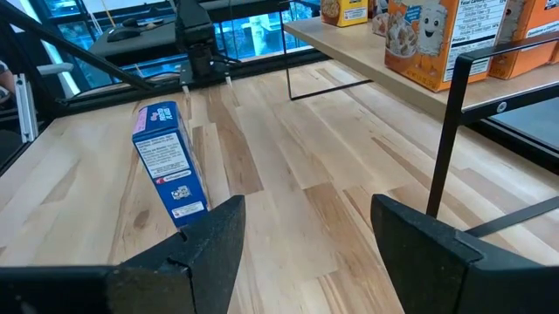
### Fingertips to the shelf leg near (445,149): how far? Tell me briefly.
13.4cm in a straight line.

